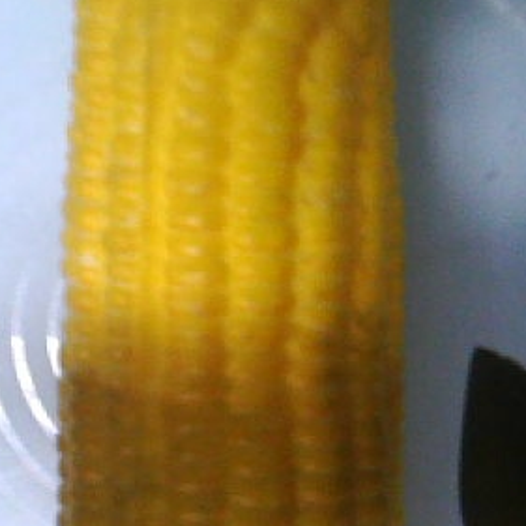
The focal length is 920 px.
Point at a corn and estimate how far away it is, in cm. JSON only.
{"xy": [233, 384], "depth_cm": 10.9}
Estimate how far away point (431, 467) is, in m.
0.159
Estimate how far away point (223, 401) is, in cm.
10.9
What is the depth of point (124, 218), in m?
0.114
